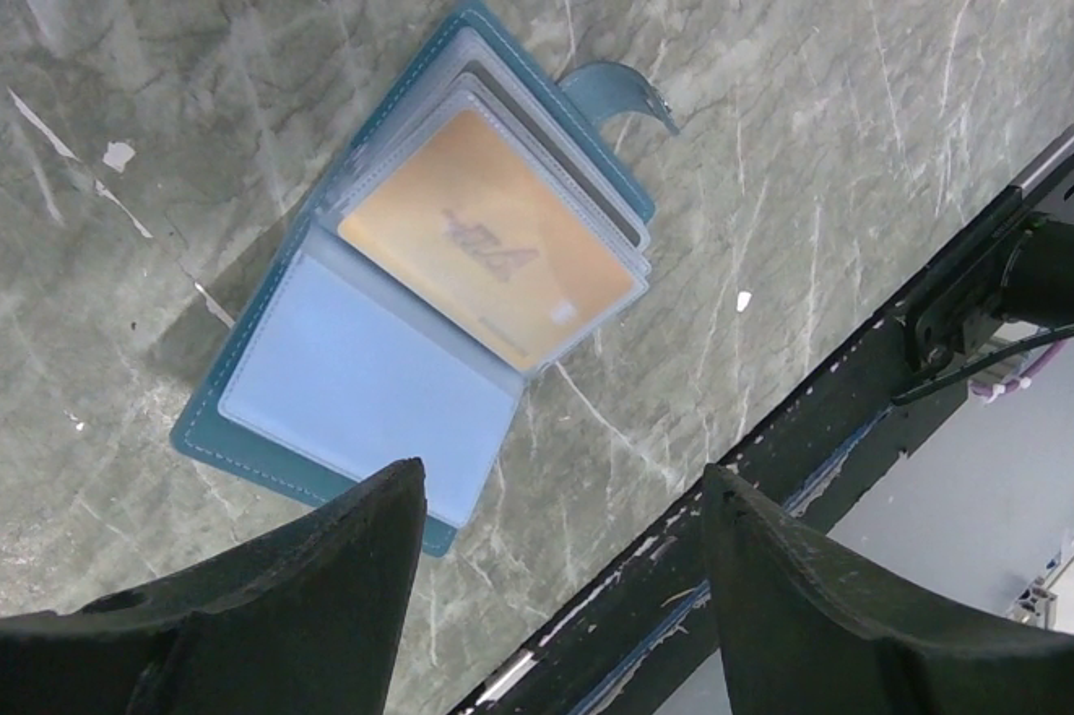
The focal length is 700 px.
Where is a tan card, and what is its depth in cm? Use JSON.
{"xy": [463, 223], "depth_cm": 21.3}
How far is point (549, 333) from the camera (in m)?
0.250
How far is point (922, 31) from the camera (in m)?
0.326
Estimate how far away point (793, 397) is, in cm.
38.3
